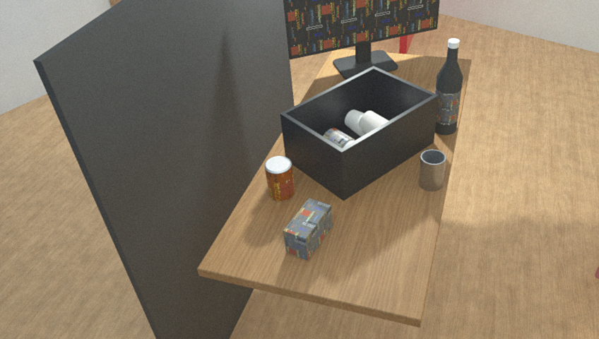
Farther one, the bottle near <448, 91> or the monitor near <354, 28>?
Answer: the monitor
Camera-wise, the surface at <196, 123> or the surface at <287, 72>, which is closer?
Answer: the surface at <196, 123>
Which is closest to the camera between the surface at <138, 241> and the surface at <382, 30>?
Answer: the surface at <138, 241>
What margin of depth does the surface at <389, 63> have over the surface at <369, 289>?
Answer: roughly 2.6ft
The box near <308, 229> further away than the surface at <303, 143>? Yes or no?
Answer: no
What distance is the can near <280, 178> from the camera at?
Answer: roughly 4.6ft
